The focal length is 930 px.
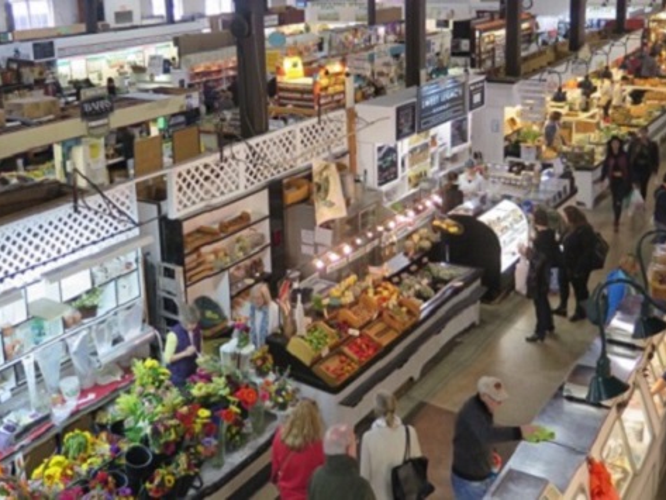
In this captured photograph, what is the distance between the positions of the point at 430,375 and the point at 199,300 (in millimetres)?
2433

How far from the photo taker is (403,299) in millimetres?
9332

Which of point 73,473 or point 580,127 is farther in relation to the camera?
point 580,127

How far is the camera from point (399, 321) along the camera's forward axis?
29.6ft

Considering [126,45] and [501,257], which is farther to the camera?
[126,45]

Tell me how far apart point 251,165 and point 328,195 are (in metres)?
0.94

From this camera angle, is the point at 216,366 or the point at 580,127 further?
the point at 580,127

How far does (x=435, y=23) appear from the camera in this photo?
81.4 feet

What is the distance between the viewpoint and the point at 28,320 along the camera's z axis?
7.67 metres

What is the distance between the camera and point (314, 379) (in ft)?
26.3

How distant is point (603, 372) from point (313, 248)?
17.5 feet

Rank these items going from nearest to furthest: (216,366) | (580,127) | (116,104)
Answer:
(216,366), (116,104), (580,127)

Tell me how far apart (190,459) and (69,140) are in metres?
5.12

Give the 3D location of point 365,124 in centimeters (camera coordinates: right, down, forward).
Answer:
(37, -143, 1064)

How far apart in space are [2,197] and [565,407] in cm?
471

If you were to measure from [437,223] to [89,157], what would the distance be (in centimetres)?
423

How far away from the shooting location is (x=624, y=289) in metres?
8.56

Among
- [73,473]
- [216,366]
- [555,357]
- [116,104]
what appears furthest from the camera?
[116,104]

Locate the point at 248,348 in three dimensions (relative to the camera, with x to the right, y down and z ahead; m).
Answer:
(-0.72, 0.84, 7.97)

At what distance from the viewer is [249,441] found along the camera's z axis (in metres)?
7.21

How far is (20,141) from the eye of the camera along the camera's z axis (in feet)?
33.8

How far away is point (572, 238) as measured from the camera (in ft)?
33.8

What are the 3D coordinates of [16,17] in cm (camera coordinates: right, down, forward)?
(-879, -645, 2598)
